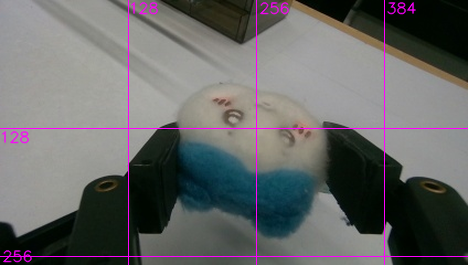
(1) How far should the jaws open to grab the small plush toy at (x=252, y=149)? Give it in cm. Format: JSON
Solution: {"value_cm": 5.6}
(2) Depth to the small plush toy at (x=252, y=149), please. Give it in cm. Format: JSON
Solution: {"value_cm": 7.7}
